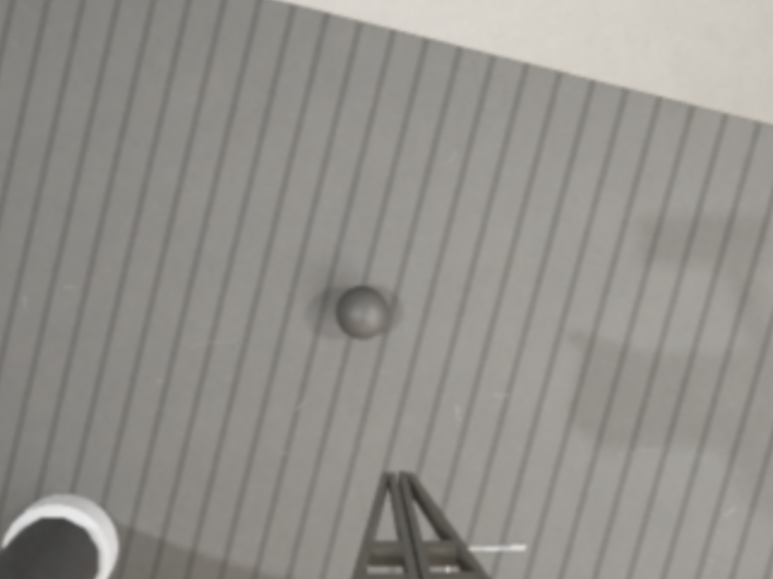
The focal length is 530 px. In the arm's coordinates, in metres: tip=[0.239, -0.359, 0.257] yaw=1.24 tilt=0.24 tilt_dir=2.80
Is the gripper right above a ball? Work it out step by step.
Ball: pixel (361, 313)
Where the gripper would land: (342, 303)
Offset right in the picture ≈ 0.014 m
Offset up in the picture ≈ -0.006 m
Picture right, in the arm's axes = (cos(yaw), sin(yaw)) = (cos(1.24), sin(1.24)) = (0.325, 0.946)
Picture up, in the arm's axes = (-sin(yaw), cos(yaw)) = (-0.946, 0.325)
Move = offset right * picture right + offset up * picture up = 0.014 * (0.325, 0.946) + (-0.006) * (-0.946, 0.325) = (0.010, 0.011) m
New position = tip + move = (0.239, -0.359) + (0.010, 0.011) = (0.249, -0.348) m
Distance to move = sqrt(0.010^2 + 0.011^2) = 0.015 m
Lined up (within 0.02 m)? 0.015 < 0.02, so yes
